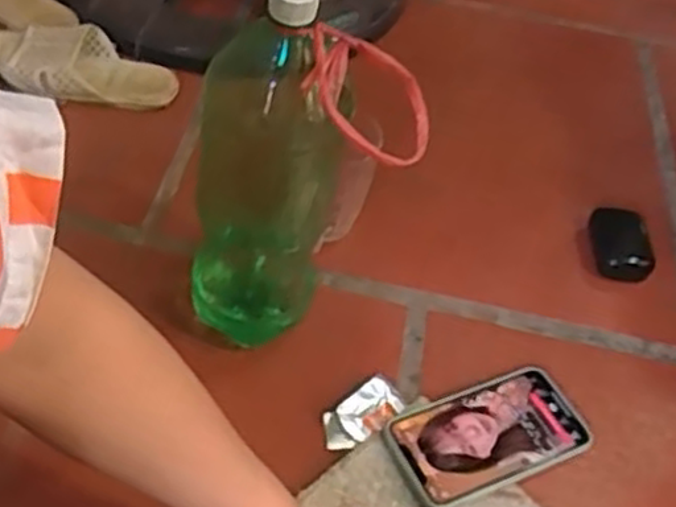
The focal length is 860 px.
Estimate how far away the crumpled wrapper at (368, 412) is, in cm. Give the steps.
Opposite edges: (325, 445), (396, 389)
True size ≈ 7.2 cm
Size in pixels = √((396 - 325)² + (445 - 389)²) = 90 px
Distance from the camera = focal length × true size / size in pixels = 860 × 7.2 / 90 = 68.8 cm
